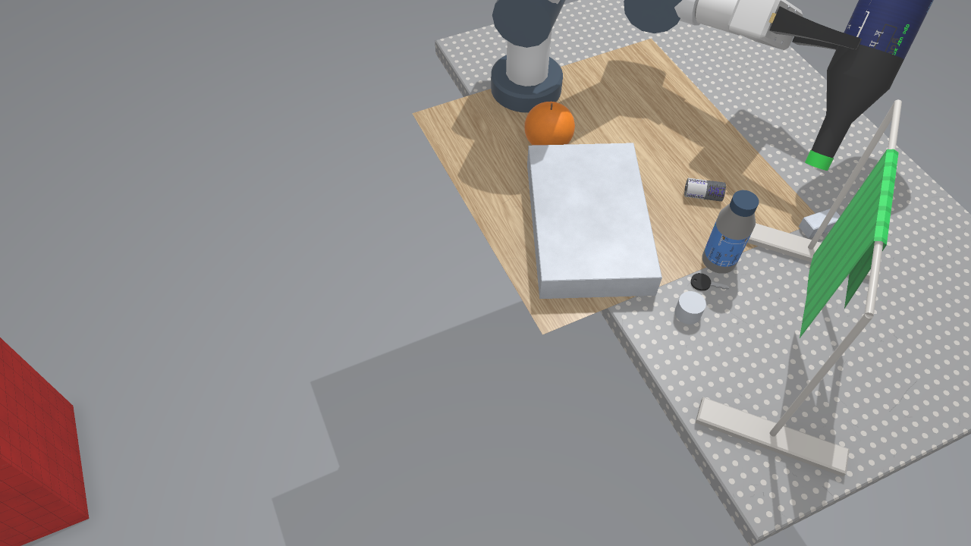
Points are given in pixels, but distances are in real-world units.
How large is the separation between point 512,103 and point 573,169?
0.175 m

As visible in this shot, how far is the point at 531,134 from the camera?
102.7 cm

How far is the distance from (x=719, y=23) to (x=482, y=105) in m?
0.354

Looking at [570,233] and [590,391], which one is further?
[590,391]

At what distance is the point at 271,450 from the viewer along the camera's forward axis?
1790 mm

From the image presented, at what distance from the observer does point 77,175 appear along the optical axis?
230.5 cm

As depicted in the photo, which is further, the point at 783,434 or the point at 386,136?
the point at 386,136

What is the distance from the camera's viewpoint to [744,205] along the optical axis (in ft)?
2.792

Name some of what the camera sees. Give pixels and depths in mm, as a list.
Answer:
- box (591, 222): 935 mm
- bottle (730, 233): 876 mm

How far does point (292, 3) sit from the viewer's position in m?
2.816

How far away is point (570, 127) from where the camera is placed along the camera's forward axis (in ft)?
3.358

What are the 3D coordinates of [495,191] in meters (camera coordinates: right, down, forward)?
(0.014, -0.113, 1.019)

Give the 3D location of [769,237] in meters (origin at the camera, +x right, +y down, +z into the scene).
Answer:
(0.369, -0.046, 0.958)

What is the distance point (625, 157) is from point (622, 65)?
0.245 meters

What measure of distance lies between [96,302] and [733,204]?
5.937 feet

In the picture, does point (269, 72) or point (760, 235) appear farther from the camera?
point (269, 72)

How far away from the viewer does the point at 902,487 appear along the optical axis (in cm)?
174.0

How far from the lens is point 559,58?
118.2 centimetres
